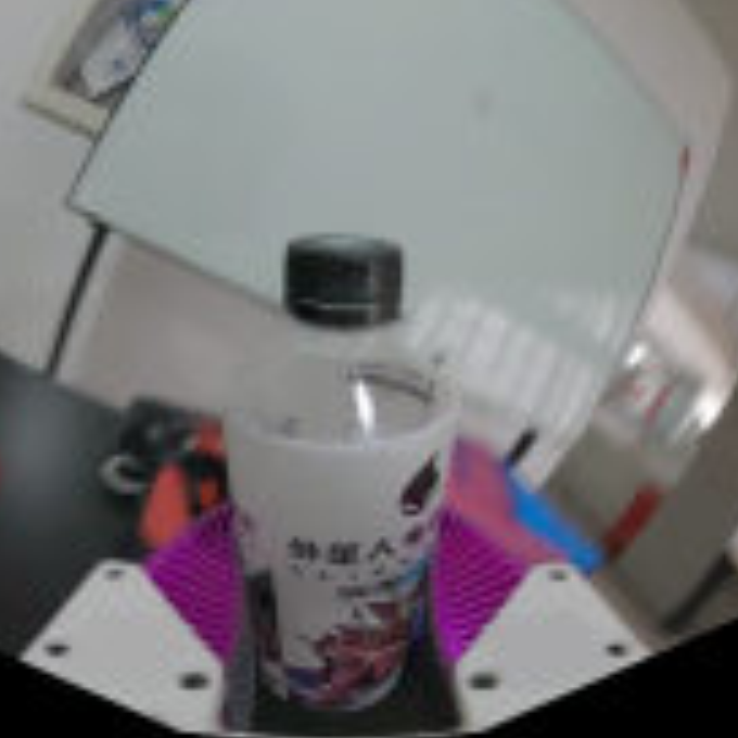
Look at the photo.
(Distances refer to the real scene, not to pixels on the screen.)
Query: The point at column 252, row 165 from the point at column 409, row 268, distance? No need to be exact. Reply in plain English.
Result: They're about 0.32 meters apart.
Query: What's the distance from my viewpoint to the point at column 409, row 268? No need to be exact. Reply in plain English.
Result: Somewhere near 0.81 meters.
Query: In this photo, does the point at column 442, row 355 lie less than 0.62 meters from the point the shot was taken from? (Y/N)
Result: N.
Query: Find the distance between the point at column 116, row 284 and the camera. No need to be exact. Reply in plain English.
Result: 1.04 meters.
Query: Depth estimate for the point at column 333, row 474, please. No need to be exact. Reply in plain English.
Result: That's 0.09 meters.
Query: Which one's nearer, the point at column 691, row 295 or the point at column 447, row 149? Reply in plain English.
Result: That's the point at column 447, row 149.
